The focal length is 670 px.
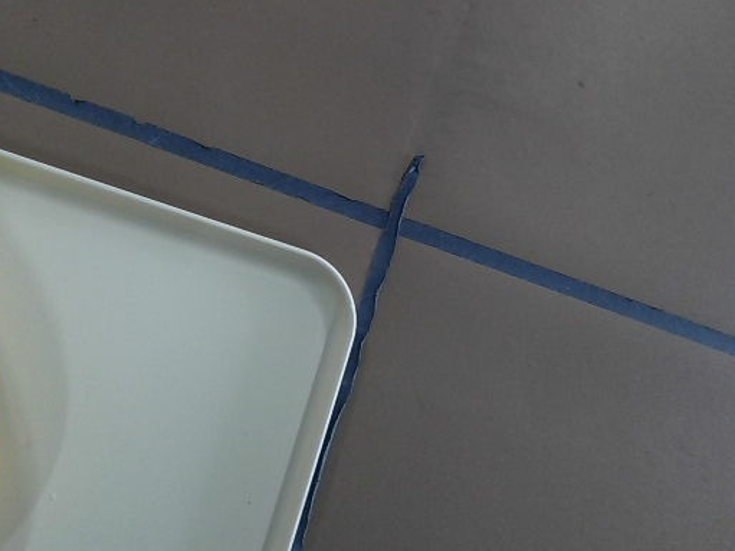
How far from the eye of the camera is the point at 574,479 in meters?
0.358

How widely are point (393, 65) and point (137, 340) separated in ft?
0.628

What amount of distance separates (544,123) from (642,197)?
70mm

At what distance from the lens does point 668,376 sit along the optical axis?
1.231 ft

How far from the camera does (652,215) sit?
0.381m

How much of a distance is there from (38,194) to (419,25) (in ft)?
0.697

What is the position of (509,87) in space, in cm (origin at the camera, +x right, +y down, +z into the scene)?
(7.8, -10.3, 36.7)

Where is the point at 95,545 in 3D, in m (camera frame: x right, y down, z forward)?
(-0.122, 0.122, 0.298)

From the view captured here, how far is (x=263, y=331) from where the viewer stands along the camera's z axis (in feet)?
1.059

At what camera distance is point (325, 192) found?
338 millimetres

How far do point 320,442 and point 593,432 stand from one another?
14.8cm

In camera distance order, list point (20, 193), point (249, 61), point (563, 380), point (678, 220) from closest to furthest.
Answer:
point (20, 193), point (249, 61), point (563, 380), point (678, 220)

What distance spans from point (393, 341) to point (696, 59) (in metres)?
0.246

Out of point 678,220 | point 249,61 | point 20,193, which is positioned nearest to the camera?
point 20,193

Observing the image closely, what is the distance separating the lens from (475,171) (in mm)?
358

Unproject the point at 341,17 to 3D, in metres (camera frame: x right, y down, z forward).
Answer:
(-0.014, -0.135, 0.348)

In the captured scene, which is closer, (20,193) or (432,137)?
(20,193)

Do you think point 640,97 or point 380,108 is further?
point 640,97

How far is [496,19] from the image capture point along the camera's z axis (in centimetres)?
36.9

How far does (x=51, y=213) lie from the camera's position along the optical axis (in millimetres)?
305

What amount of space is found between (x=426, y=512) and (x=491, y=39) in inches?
9.91

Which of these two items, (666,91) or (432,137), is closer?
(432,137)

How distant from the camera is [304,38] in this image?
1.122 ft
